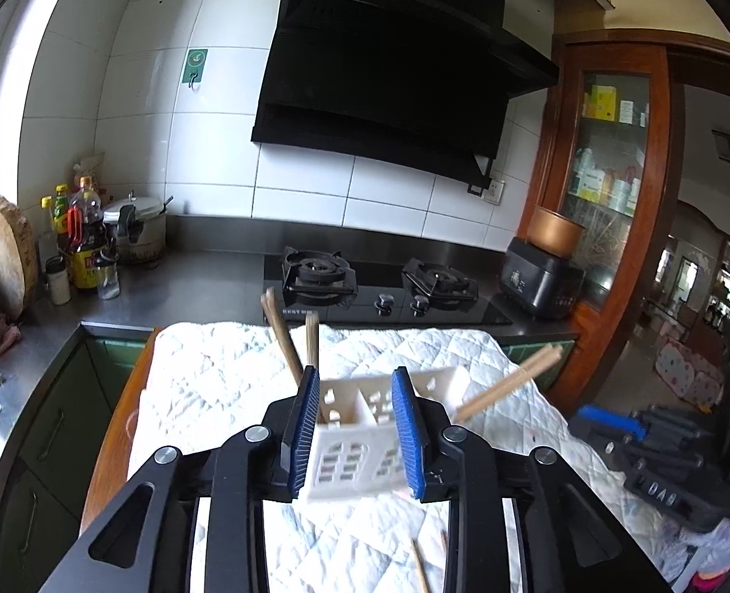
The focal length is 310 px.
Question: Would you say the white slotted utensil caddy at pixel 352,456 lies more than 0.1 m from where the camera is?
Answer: yes

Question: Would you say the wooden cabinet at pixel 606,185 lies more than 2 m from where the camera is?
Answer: no

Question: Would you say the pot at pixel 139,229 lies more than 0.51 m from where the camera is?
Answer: yes

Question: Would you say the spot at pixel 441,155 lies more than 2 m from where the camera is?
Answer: no

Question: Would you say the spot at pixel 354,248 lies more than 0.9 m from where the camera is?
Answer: yes

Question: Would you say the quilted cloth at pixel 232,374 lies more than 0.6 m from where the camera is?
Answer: no

